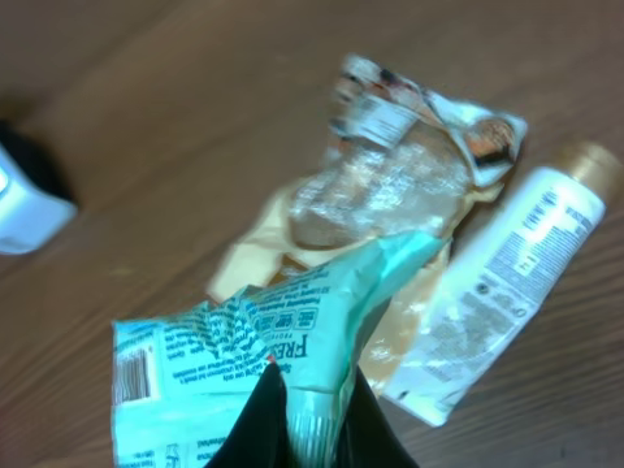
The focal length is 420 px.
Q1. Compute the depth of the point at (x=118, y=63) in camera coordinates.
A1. 0.450 m

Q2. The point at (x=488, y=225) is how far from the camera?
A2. 0.276 m

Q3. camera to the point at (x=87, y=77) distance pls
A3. 0.464 m

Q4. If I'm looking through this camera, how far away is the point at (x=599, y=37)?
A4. 0.295 m

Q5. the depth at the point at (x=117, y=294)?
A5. 0.418 m

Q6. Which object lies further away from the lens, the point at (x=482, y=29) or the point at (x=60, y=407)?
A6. The point at (x=60, y=407)

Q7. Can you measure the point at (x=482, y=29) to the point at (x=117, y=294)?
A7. 0.403 m

